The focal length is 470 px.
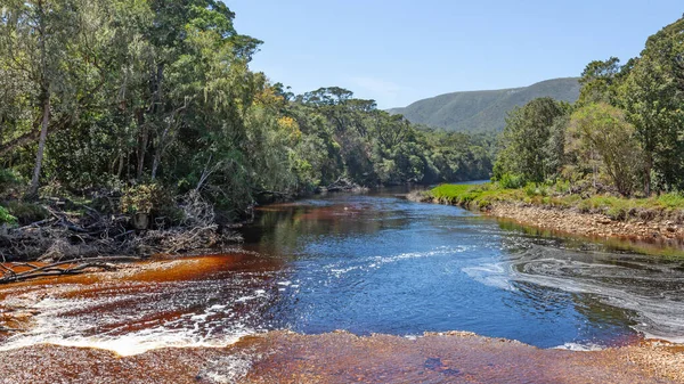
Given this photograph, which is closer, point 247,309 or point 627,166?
point 247,309

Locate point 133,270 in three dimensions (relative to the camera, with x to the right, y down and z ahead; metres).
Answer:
(-8.81, 3.33, 19.86)

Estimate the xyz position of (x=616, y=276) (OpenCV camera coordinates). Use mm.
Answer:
(12103, 3724, 20703)

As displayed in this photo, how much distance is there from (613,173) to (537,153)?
1577 centimetres

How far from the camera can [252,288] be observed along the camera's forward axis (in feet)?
59.4

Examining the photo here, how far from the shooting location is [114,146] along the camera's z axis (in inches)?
1138

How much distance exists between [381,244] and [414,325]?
14.9 meters

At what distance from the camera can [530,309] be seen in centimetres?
1628

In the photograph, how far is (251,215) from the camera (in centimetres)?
4291

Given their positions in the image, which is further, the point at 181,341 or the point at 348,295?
the point at 348,295

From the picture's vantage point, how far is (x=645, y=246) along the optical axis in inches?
1099

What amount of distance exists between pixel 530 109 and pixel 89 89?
50.3m

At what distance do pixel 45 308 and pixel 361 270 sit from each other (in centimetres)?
1270

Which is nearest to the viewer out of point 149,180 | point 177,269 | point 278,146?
point 177,269

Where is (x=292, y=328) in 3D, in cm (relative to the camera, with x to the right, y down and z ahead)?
(-147, 405, 1390)

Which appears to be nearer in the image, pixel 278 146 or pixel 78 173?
pixel 78 173

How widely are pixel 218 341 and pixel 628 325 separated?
1232 cm

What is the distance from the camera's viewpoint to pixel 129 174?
30.3 m

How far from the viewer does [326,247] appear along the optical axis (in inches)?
1097

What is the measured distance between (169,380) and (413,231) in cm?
2648

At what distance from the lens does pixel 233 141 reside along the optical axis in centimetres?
3347

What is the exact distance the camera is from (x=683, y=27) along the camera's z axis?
4888cm

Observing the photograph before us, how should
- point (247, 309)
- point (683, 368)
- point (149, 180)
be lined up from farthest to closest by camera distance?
point (149, 180)
point (247, 309)
point (683, 368)
